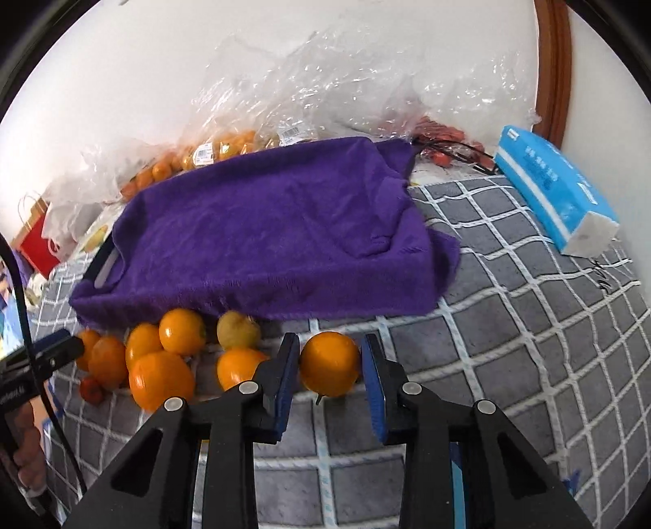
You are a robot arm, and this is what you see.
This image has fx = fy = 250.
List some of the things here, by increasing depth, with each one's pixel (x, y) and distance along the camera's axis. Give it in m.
1. purple towel: [333, 228]; 0.202 m
2. clear plastic bag: [346, 79]; 0.232 m

